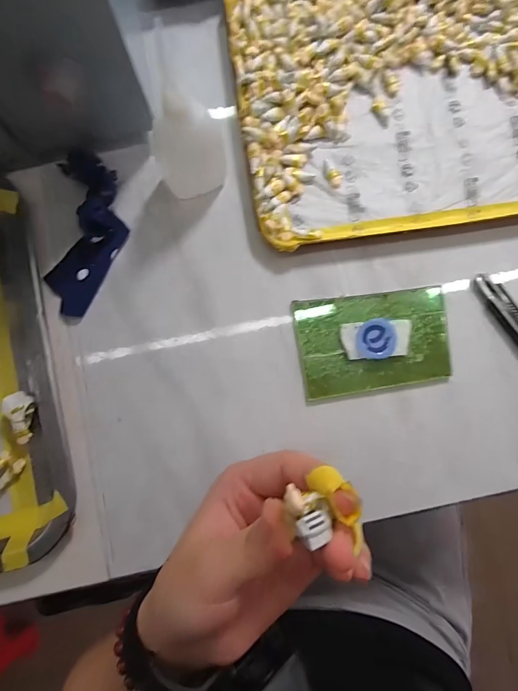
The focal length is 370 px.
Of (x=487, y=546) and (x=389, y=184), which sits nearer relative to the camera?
(x=389, y=184)

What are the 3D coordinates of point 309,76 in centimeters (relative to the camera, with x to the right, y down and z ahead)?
(3.6, -18.9, 26.3)

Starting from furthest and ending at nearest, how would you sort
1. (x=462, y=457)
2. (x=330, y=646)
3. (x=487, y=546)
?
1. (x=487, y=546)
2. (x=330, y=646)
3. (x=462, y=457)

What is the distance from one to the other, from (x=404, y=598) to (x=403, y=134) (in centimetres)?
42.8

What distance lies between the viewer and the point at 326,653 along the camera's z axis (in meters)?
0.334

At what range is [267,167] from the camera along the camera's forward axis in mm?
260

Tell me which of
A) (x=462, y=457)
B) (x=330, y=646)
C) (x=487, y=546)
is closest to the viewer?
(x=462, y=457)

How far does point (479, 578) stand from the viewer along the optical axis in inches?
44.90

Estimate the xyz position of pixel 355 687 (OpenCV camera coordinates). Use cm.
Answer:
(8.3, 29.5, 32.3)

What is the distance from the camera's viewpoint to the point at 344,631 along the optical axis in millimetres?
346

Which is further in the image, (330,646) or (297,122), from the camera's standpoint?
(330,646)

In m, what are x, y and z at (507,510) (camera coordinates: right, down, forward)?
(0.760, 0.504, 1.143)

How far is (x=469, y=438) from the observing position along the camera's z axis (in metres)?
0.256

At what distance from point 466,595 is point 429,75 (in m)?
0.504

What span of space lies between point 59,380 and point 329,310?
7.30 inches

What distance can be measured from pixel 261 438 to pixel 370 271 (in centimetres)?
14.0

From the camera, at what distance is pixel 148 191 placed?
27.1cm

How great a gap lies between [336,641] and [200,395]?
274 millimetres

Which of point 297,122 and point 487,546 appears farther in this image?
point 487,546

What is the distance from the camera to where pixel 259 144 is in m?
0.259

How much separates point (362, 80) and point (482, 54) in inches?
3.52

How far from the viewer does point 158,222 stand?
26.5 centimetres

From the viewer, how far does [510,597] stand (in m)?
1.070
